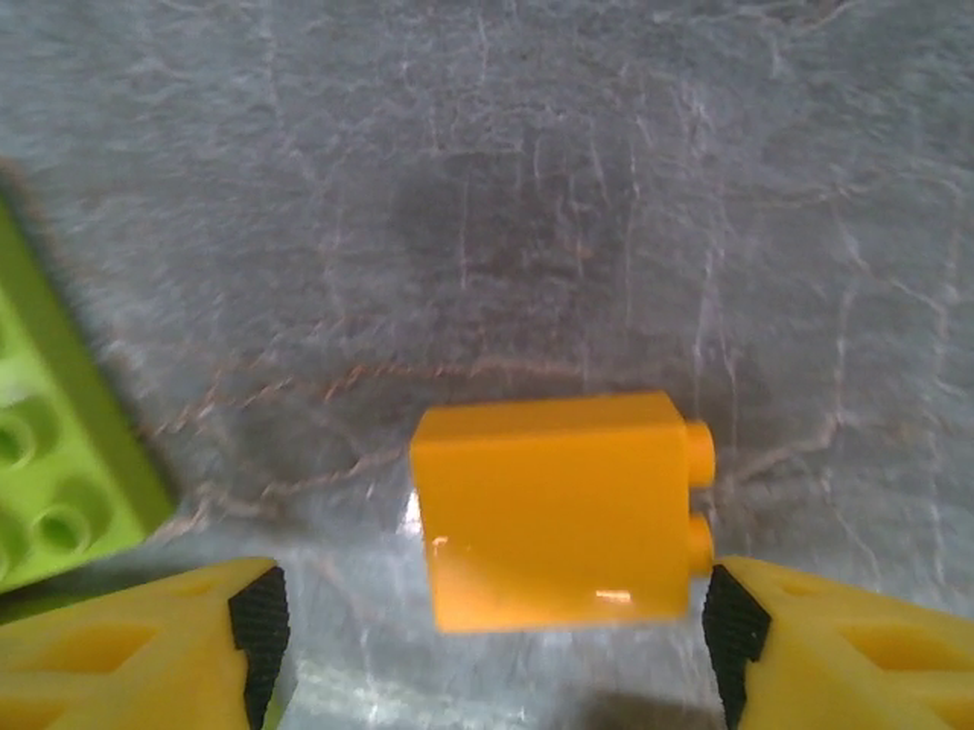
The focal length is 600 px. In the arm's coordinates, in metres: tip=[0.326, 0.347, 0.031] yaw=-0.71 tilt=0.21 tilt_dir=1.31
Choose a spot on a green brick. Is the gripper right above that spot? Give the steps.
Green brick: pixel (54, 457)
Going straight down, the gripper lands at: (495, 583)
Gap right in the picture ≈ -0.069 m
Gap up in the picture ≈ 0.019 m
Picture right, in the arm's axes = (cos(yaw), sin(yaw)) = (cos(-0.71), sin(-0.71)) = (0.758, -0.652)
Picture up, in the arm's axes = (-sin(yaw), cos(yaw)) = (0.652, 0.758)
Move = gap right × picture right + gap up × picture up = -0.069 × (0.758, -0.652) + 0.019 × (0.652, 0.758) = (-0.040, 0.059) m
New position = tip + move = (0.326, 0.347) + (-0.040, 0.059) = (0.286, 0.406) m
Length of the move = √((-0.040)² + 0.059²) = 0.071 m
Lined up (within 0.02 m)? 0.071 ≥ 0.02, so no
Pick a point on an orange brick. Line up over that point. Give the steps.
Orange brick: pixel (556, 510)
Going straight down, the gripper lands at: (495, 583)
Gap right in the picture ≈ 0.010 m
Gap up in the picture ≈ 0.016 m
Picture right, in the arm's axes = (cos(yaw), sin(yaw)) = (cos(-0.71), sin(-0.71)) = (0.758, -0.652)
Picture up, in the arm's axes = (-sin(yaw), cos(yaw)) = (0.652, 0.758)
Move = gap right × picture right + gap up × picture up = 0.010 × (0.758, -0.652) + 0.016 × (0.652, 0.758) = (0.018, 0.006) m
New position = tip + move = (0.326, 0.347) + (0.018, 0.006) = (0.344, 0.353) m
Length of the move = √(0.018² + 0.006²) = 0.019 m
Lined up before the move (within 0.02 m)? 0.019 < 0.02, so yes
